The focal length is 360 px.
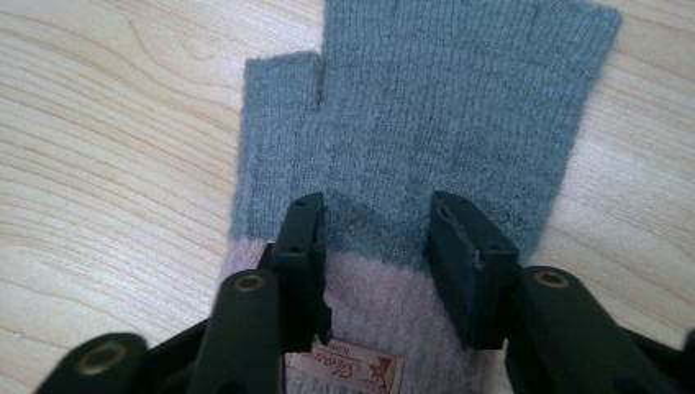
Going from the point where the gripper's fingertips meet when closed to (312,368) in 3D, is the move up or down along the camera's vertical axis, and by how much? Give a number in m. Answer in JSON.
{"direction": "down", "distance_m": 0.035}

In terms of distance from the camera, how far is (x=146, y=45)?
0.457ft

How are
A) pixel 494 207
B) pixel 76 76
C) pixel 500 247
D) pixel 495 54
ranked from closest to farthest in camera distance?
pixel 500 247 < pixel 494 207 < pixel 495 54 < pixel 76 76

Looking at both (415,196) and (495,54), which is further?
(495,54)

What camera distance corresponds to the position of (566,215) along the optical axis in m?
0.111

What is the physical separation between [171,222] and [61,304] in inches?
1.98

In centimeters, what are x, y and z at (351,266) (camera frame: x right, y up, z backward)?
(0.1, -1.9, -9.7)

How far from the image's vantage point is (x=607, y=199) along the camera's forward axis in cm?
11.0

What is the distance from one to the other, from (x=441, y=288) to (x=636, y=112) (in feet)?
0.293

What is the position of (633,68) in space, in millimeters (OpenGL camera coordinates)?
(93, 42, -115)

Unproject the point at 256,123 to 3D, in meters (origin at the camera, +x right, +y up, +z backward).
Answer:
(-0.032, 0.026, -0.128)

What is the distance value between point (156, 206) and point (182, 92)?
0.143 ft

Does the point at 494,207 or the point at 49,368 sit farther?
the point at 49,368

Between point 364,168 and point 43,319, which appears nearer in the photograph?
point 364,168

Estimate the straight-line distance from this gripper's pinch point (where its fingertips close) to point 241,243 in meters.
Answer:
0.047

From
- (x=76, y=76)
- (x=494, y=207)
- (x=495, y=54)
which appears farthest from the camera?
(x=76, y=76)

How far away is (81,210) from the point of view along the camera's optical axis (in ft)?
0.434

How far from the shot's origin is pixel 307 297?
0.231ft

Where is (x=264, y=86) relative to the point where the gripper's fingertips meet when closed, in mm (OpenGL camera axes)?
(-39, 47, -17)

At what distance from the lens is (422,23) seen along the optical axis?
0.406ft

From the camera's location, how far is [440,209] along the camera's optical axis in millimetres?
86

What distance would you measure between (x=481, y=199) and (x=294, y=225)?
0.050 m

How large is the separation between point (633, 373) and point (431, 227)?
50 millimetres

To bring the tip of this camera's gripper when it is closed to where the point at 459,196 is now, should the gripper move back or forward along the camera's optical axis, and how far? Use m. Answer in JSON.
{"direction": "back", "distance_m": 0.017}

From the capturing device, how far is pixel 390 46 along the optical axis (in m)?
0.118

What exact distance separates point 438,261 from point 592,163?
2.62 inches

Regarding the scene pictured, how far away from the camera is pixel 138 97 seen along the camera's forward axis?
0.447 feet
